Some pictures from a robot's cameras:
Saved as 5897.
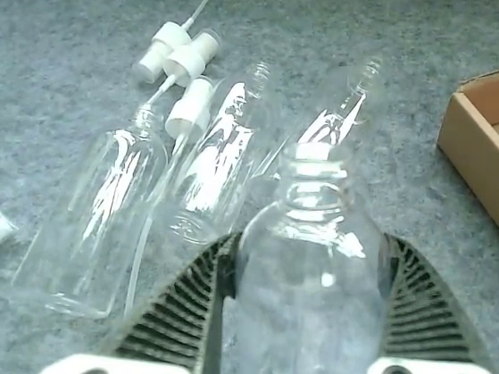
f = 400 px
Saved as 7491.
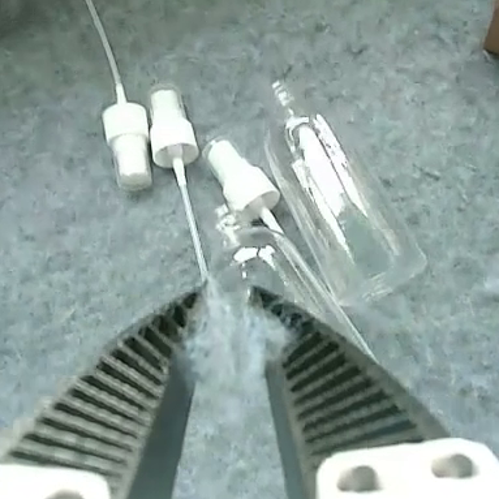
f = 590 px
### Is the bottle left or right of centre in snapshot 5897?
left

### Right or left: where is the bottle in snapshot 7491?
right

